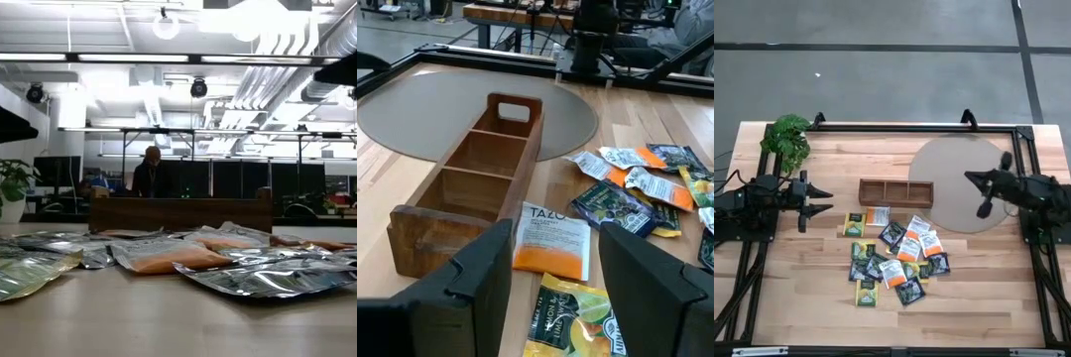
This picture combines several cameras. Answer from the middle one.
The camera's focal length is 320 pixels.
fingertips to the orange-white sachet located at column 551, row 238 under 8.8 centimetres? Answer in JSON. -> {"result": false}
